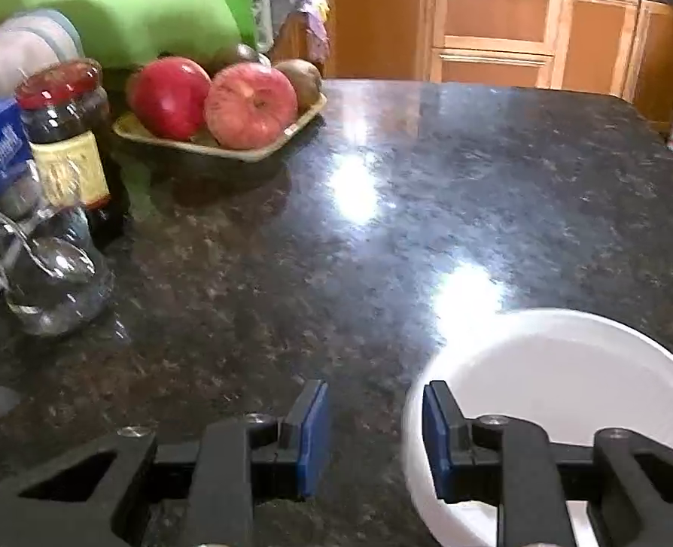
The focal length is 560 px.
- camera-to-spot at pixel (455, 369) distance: 0.231m
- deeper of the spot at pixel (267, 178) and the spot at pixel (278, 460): The spot at pixel (267, 178)
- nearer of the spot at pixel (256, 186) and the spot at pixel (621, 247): The spot at pixel (621, 247)
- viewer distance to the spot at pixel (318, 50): 1.919m
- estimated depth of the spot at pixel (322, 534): 0.242m
